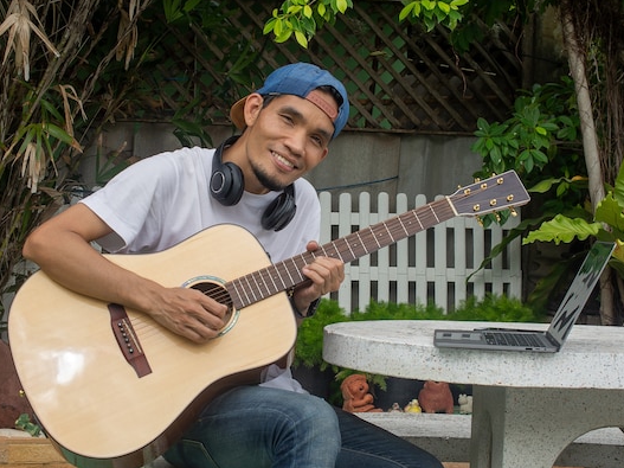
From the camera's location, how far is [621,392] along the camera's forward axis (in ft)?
6.92

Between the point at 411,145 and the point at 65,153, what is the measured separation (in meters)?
1.85

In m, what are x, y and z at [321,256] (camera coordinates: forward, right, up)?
(2.31, 0.02, -0.05)

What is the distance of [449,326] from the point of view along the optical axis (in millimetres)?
2496

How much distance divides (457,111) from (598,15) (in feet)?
3.29

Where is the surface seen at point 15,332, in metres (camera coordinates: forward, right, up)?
(2.14, -0.62, -0.21)

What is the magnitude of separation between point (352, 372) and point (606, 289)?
4.24 ft

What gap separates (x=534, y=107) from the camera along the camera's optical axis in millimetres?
4965

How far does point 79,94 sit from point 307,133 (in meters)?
2.83

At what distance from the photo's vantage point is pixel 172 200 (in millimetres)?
2342

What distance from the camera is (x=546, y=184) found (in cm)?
496

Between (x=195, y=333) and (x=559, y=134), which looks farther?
(x=559, y=134)

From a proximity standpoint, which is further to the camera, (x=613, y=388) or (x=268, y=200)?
(x=268, y=200)

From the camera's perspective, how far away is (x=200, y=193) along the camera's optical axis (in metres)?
2.36

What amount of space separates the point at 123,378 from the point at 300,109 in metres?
0.75

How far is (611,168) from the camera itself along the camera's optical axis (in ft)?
16.2

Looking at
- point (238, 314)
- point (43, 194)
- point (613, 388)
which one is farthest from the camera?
point (43, 194)

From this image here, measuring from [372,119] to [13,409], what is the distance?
98.1 inches

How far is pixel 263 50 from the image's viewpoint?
210 inches

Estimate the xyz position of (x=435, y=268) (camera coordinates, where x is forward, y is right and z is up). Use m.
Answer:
(5.41, 0.65, -0.18)

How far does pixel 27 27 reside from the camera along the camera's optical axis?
381cm

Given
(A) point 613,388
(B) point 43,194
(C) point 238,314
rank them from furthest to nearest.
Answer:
(B) point 43,194
(C) point 238,314
(A) point 613,388

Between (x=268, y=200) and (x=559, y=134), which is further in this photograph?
(x=559, y=134)
